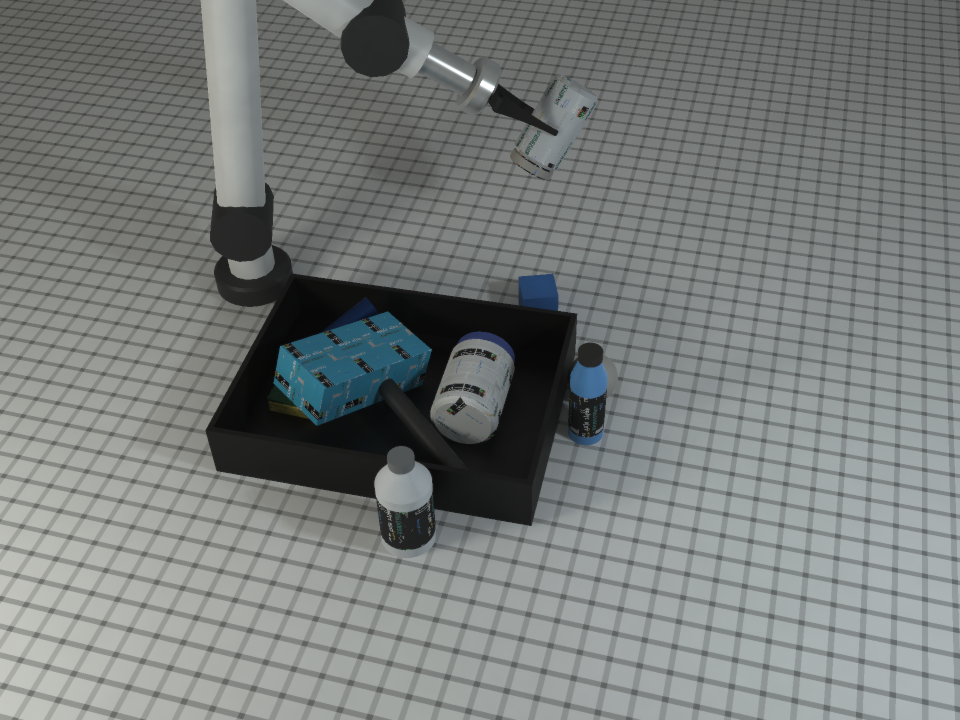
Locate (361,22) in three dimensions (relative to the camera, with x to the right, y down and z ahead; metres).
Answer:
(-0.144, -0.411, 1.401)

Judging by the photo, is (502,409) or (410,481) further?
(502,409)

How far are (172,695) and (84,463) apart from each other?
1.207 ft

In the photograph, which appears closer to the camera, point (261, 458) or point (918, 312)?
point (261, 458)

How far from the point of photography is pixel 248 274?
5.376 ft

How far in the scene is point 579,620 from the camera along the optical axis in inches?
49.87

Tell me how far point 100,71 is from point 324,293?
86.3cm

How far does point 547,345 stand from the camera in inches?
61.44

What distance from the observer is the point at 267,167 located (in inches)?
75.06

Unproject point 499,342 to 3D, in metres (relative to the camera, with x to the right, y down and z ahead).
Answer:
(0.025, -0.022, 1.476)

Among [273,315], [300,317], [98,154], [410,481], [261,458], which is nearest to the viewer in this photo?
[410,481]

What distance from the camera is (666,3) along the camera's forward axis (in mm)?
2288

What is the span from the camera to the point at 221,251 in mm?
1588

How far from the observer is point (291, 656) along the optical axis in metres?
1.242

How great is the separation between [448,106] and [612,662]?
113.0cm

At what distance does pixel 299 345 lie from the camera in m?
1.433

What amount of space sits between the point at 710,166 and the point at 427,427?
757 mm
